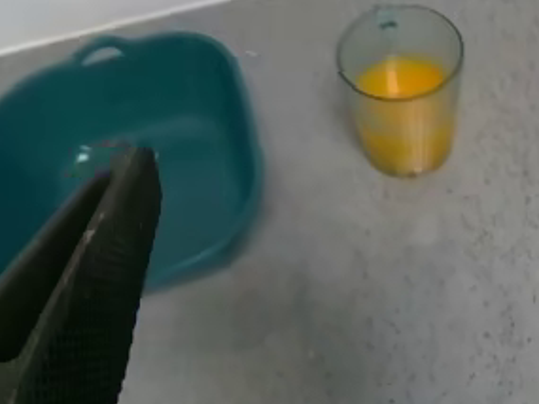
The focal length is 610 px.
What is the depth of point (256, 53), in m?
0.570
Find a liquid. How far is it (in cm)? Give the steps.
Position in the image: (403, 127)
Edges: (404, 57), (404, 174)
Size in the image = 174 - 57 = 117 px
Actual size ≈ 8.6 cm
Distance = focal length * actual size / size in the image = 610 * 8.6 / 117 = 44.8 cm
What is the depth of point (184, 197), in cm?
49.7
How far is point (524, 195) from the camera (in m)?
0.455
